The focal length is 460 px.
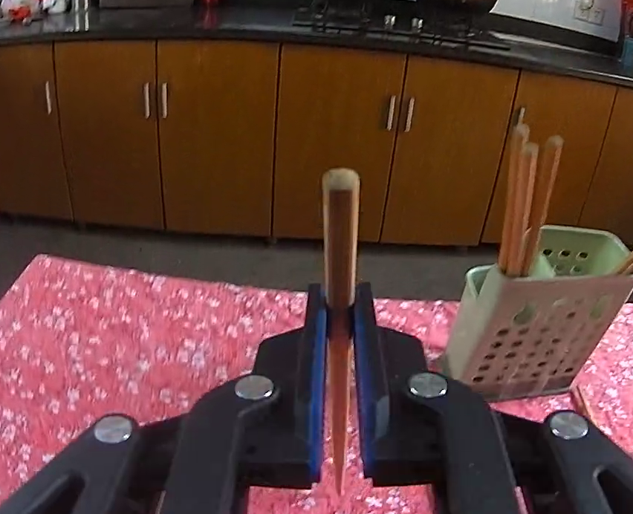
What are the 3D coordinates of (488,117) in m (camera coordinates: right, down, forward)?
(0.551, -0.435, 1.339)

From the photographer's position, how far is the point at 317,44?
120.4 cm

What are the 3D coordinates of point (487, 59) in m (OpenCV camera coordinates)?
(0.520, -0.591, 1.226)

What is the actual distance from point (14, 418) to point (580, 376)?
0.50m

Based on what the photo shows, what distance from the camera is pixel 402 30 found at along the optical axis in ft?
4.26

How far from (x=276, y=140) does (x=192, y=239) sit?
1.674ft

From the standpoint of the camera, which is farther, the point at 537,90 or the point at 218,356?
the point at 537,90

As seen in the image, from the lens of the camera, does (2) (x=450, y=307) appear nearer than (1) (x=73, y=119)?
Yes

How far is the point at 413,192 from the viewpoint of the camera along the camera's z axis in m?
1.50

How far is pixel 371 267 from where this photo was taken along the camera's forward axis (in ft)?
5.16

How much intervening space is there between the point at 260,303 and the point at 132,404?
0.548ft

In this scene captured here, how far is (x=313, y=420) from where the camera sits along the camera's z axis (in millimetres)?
78

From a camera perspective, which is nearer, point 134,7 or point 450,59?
point 450,59

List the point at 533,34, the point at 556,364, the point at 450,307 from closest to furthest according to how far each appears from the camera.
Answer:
the point at 556,364, the point at 450,307, the point at 533,34

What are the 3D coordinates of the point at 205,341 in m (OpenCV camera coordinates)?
(-0.100, 0.078, 0.402)

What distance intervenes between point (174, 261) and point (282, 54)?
2.514 feet

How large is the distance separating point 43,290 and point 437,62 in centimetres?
121.0

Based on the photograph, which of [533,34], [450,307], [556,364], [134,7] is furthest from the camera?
[533,34]

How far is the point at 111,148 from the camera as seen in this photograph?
1.38 meters

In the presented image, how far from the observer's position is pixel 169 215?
1.54 m

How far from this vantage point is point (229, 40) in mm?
1193

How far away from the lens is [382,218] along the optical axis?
61.33 inches

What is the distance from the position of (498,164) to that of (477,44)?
0.41m
